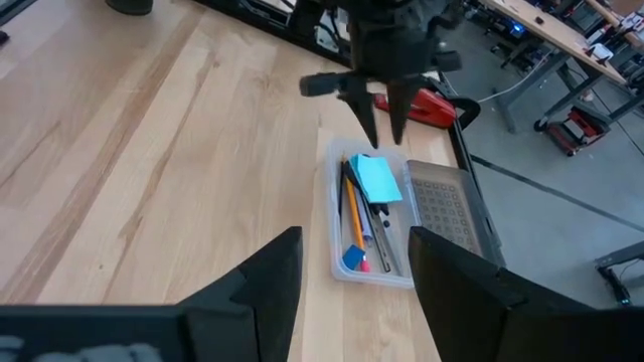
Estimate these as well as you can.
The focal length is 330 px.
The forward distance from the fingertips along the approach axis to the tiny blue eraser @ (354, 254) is 0.247 m.
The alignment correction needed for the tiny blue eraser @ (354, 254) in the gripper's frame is 0.027 m to the right and 0.167 m down.
